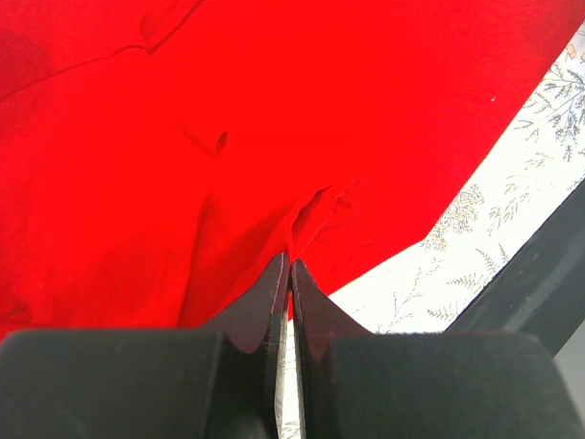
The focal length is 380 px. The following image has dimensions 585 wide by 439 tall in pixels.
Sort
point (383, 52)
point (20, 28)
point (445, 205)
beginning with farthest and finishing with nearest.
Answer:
point (445, 205) → point (383, 52) → point (20, 28)

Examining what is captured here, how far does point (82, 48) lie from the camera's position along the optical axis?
219mm

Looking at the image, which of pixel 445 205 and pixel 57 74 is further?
pixel 445 205

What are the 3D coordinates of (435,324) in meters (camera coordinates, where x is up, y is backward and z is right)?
(-0.092, -0.329, 0.126)

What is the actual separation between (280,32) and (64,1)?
0.432ft

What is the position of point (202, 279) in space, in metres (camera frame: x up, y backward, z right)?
(-0.040, -0.253, -0.061)

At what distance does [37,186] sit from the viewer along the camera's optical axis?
0.216m

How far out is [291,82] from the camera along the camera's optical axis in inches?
10.47

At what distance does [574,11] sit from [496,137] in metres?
0.153

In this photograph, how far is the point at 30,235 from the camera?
216 millimetres

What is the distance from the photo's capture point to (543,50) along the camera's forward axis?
13.60 inches

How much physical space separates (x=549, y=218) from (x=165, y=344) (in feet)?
1.400

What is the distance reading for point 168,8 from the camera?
233 millimetres

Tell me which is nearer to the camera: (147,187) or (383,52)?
(147,187)

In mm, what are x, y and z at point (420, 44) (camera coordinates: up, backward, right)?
(140, -300, 103)

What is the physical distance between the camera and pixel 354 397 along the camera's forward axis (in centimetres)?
2.9

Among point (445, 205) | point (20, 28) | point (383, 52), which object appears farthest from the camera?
point (445, 205)

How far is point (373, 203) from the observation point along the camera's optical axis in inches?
11.65

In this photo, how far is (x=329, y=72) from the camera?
276 millimetres

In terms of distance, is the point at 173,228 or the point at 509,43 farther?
the point at 509,43

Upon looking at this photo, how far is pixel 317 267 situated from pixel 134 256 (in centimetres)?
12.8

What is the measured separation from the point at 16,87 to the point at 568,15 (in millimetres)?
455

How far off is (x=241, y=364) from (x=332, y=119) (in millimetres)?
255
